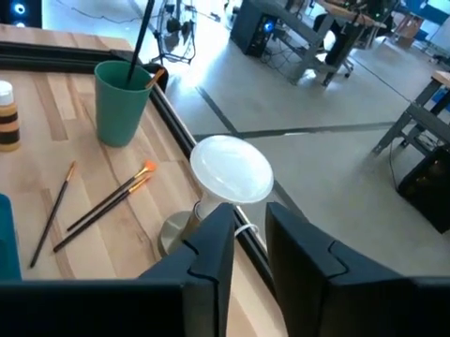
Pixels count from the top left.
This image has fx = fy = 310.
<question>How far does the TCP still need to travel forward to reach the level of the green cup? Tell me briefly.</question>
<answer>35.4 cm along the approach axis.</answer>
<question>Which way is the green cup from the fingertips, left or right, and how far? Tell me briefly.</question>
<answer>For the green cup: 16.5 cm left.</answer>
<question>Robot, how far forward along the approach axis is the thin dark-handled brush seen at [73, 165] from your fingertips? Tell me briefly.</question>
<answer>That'd be 33.4 cm.</answer>
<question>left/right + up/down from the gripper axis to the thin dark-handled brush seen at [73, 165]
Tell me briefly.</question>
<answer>Move the gripper 24.3 cm left and 10.4 cm down.</answer>
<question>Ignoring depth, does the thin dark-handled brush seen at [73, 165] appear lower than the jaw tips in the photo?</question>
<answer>No.</answer>
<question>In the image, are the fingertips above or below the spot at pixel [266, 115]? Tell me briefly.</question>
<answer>The fingertips appear below the spot at pixel [266, 115] in the image.</answer>
